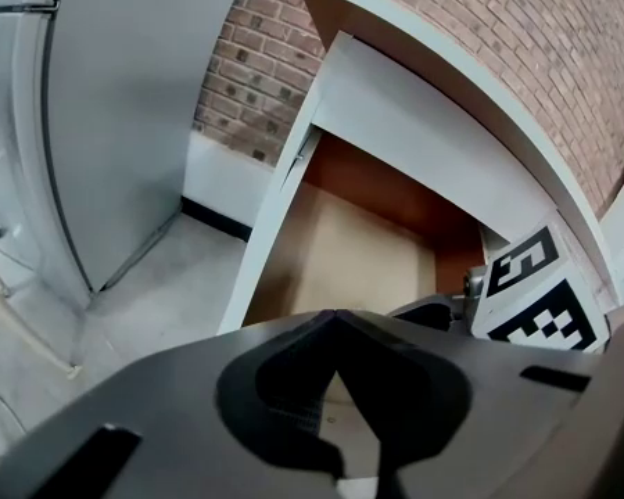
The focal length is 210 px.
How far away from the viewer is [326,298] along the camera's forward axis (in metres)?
0.274

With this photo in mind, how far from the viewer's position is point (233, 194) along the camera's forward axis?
0.799 meters

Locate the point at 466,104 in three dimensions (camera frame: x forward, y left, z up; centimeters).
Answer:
(11.1, -11.8, 10.7)

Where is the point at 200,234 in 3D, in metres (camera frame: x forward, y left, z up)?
(0.821, 0.460, 0.049)

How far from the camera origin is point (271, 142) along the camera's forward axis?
0.673 meters

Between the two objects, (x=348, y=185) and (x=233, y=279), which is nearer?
(x=348, y=185)

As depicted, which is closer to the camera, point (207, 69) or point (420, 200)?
point (420, 200)

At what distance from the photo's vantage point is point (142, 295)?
577mm

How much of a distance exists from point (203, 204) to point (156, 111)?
0.460 meters

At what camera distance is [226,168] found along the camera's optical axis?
736 millimetres

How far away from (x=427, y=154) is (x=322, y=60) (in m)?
0.584

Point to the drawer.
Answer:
(352, 250)

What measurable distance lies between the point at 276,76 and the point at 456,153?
25.15 inches

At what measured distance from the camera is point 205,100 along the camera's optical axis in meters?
0.586

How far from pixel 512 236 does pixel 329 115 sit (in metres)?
0.269

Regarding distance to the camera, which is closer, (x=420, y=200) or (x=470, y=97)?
(x=470, y=97)

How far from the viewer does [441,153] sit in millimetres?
155

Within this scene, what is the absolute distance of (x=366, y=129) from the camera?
15.5cm
